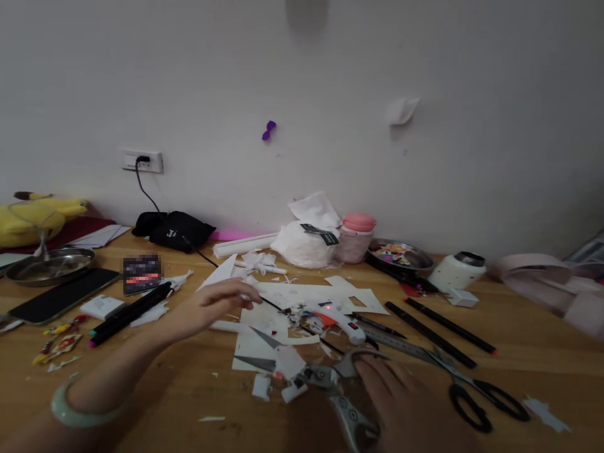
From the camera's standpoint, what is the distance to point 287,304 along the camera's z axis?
15.93 inches

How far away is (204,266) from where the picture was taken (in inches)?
18.58

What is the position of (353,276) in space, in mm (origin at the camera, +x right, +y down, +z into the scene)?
(127, 171, 547)

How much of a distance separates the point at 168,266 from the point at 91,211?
402mm

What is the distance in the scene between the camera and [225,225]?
605 millimetres

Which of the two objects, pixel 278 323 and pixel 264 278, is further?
pixel 264 278

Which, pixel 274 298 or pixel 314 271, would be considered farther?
pixel 314 271

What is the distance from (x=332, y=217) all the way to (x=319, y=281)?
25.1 cm

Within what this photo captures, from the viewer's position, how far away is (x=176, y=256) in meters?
0.477

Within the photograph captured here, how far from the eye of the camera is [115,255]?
43.1 cm

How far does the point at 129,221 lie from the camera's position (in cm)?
56.5

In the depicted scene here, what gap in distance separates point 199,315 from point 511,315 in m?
0.661

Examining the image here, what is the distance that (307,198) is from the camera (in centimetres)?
59.8

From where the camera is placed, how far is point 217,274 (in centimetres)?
40.7

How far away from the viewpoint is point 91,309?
10.83 inches

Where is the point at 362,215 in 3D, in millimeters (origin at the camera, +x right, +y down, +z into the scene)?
(148, -38, 543)

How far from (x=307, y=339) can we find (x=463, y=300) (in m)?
0.387

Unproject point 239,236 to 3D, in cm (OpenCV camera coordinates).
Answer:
(-20.4, 4.2, 62.6)

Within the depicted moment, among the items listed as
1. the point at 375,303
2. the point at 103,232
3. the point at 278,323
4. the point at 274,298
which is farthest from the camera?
the point at 103,232

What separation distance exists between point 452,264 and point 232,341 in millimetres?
523

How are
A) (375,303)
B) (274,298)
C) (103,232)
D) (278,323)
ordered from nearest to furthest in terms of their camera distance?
(278,323)
(274,298)
(375,303)
(103,232)

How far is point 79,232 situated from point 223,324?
0.575 m

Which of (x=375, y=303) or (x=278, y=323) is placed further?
(x=375, y=303)
